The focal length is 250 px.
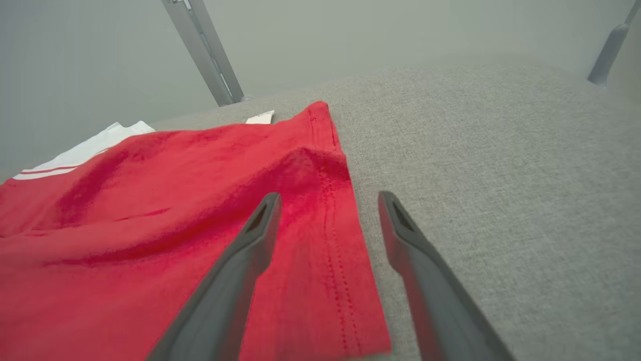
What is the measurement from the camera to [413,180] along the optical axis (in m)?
0.163

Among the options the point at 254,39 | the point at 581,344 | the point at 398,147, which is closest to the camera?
the point at 581,344

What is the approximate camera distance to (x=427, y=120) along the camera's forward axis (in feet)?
0.681

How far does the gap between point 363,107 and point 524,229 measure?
161 mm

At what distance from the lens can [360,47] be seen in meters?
0.532

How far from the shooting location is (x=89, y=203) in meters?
0.180

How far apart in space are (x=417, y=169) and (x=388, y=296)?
0.089 m

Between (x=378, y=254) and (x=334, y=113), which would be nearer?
(x=378, y=254)

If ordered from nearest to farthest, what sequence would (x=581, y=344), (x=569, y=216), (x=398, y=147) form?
(x=581, y=344) → (x=569, y=216) → (x=398, y=147)

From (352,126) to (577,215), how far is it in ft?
0.517

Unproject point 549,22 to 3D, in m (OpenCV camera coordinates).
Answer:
(0.510, -0.349, 0.518)

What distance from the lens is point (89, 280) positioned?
13.4 cm

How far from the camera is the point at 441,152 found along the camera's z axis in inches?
6.99

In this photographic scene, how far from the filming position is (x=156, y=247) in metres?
0.139

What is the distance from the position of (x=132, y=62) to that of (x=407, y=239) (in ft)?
2.191

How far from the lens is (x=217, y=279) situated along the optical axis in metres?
0.068

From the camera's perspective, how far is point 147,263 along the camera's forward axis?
137 millimetres

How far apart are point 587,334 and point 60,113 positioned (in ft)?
2.986

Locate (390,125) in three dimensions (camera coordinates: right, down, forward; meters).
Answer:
(0.060, -0.045, 0.210)

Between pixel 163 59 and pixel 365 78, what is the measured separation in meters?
0.472

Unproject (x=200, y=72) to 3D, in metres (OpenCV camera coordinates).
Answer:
(-0.267, -0.238, 0.544)

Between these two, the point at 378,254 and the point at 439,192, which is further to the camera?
the point at 439,192

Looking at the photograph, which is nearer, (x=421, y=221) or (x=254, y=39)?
(x=421, y=221)
